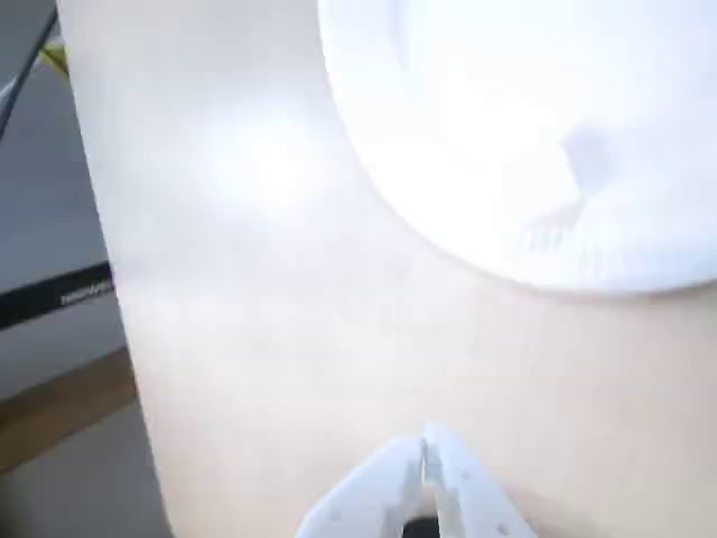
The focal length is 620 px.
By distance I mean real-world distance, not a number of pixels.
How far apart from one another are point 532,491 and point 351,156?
15.9 centimetres

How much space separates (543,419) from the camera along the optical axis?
0.748ft

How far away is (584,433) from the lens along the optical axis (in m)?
0.220

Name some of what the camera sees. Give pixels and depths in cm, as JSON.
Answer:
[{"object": "single white block", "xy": [592, 157], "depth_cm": 18.7}, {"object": "white plate", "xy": [471, 179], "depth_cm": 21.2}]

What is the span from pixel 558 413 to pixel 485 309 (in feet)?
0.162

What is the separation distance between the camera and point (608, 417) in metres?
0.212

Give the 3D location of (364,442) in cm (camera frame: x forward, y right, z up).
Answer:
(28.8, -1.9, -8.5)

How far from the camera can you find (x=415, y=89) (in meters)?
0.214

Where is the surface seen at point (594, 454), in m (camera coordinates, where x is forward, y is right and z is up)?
(0.220, 0.075, -0.074)

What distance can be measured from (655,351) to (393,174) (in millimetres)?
115

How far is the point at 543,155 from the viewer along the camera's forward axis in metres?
0.196

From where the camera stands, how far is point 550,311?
0.213 metres

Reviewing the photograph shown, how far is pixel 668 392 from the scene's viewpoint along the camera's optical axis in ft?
0.645

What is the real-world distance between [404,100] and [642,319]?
0.377 ft

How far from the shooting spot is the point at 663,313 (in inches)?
7.50
